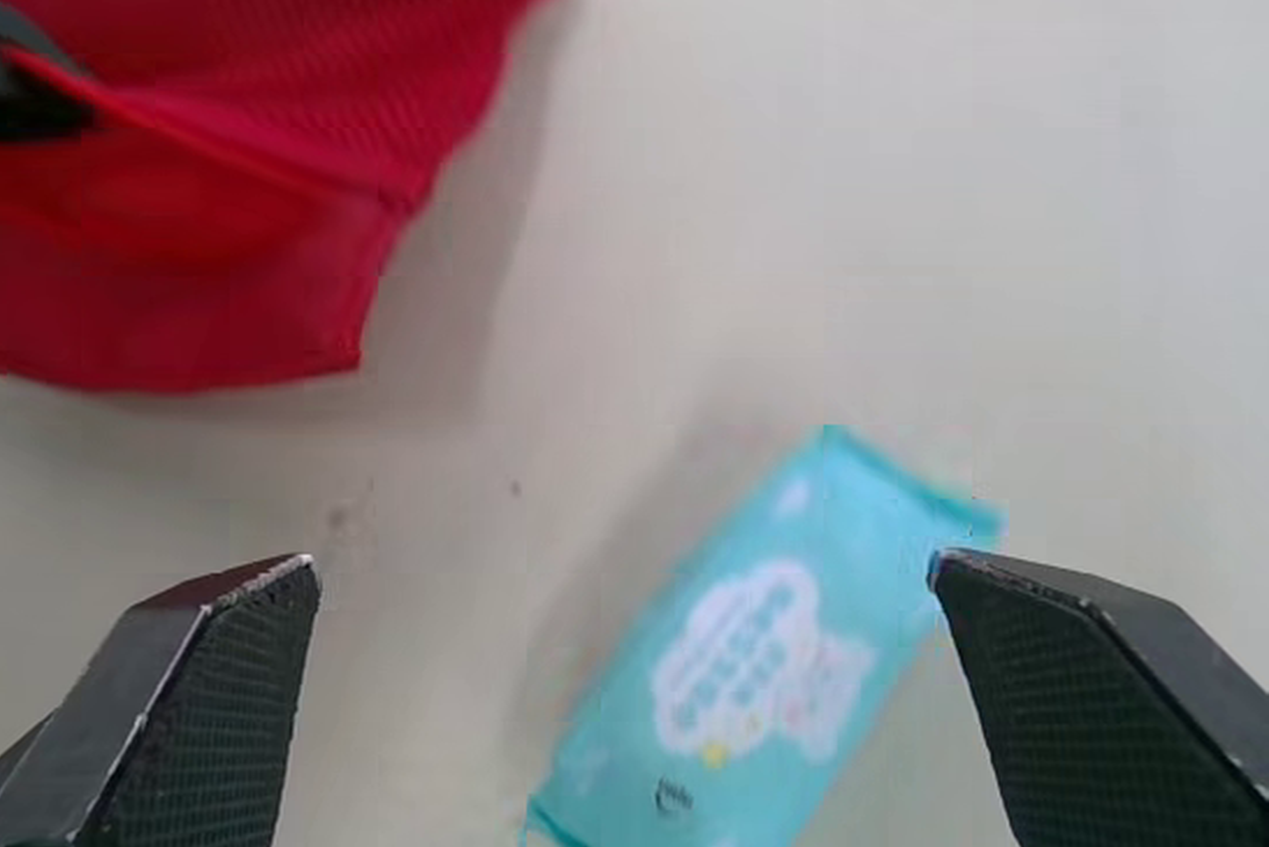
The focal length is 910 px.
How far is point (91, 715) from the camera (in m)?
0.065
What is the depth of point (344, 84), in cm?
22.2
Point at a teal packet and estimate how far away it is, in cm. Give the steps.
Pixel: (750, 678)
Edge pixels: (645, 610), (853, 749)
Size in the image = √((853 - 645)² + (749 - 610)²) = 250 px
Physical size ≈ 4.8 cm
Depth = focal length × physical size / size in the image = 910 × 4.8 / 250 = 17.5 cm
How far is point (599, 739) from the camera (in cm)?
15.8
